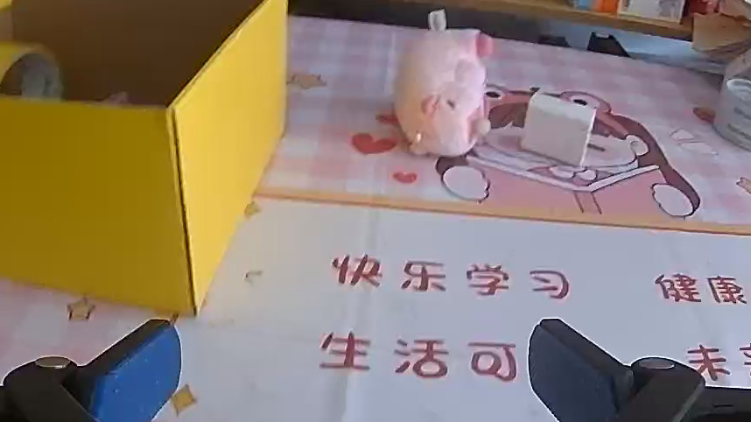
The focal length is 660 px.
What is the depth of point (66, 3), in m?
0.457
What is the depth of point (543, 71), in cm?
63.5
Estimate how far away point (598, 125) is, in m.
0.536
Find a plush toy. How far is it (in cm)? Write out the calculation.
Pixel: (441, 82)
Opposite edges: (397, 82), (485, 84)
Size in the image = sqrt((485 - 397)**2 + (84 - 82)**2) = 88 px
Real size ~ 6.4 cm
Depth = focal length * real size / size in the image = 660 * 6.4 / 88 = 48.0 cm
